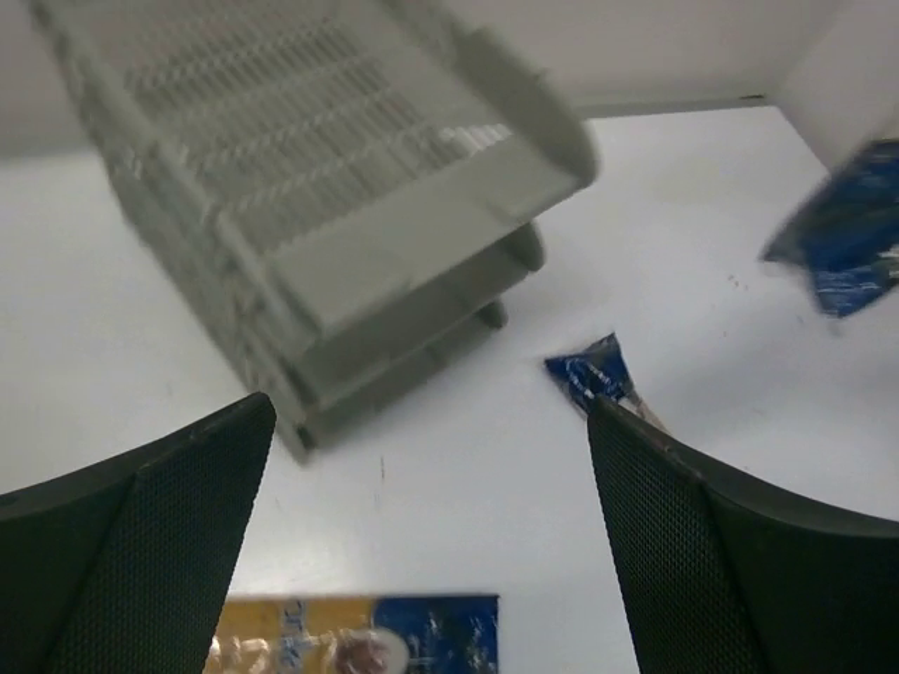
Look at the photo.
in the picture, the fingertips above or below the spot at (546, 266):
Below.
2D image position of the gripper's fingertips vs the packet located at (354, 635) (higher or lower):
Higher.
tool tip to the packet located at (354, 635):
32.7 cm.
